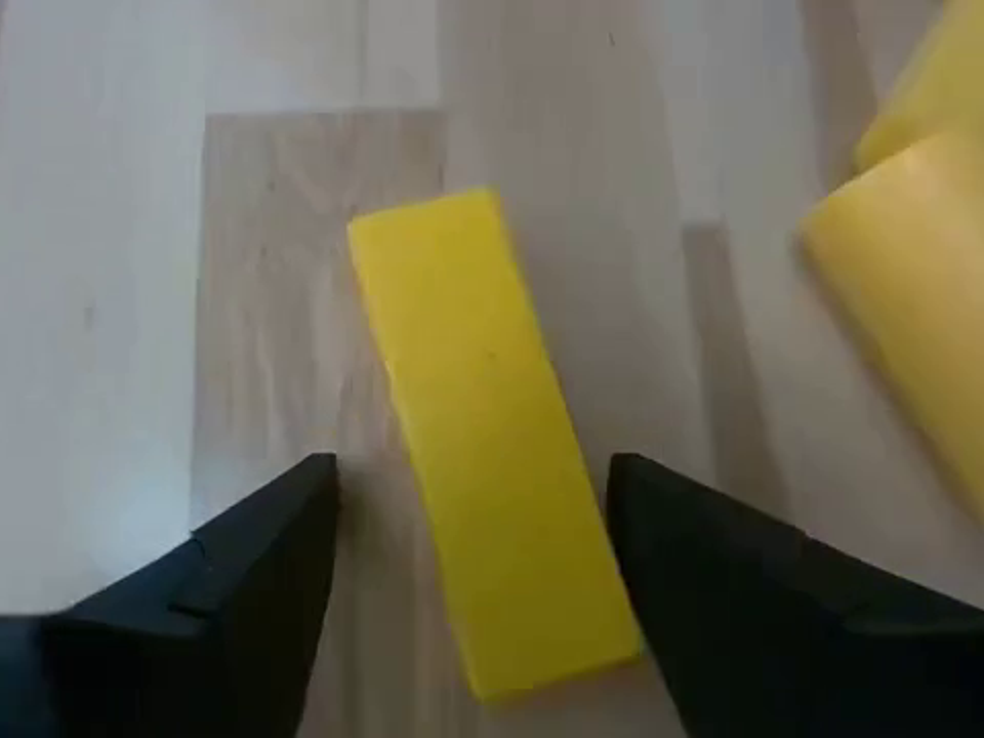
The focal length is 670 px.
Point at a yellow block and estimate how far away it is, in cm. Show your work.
Position in the image: (546, 626)
Edge pixels: (414, 205), (560, 677)
Apparent size = sqrt((560 - 414)**2 + (677 - 205)**2) = 494 px
Actual size ~ 7.4 cm
Depth = focal length * actual size / apparent size = 670 * 7.4 / 494 = 10.0 cm
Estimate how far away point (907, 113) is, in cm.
11.5
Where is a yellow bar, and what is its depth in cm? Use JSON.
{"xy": [978, 85], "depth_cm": 11.5}
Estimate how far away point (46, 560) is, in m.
0.107
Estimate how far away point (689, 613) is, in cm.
8.0
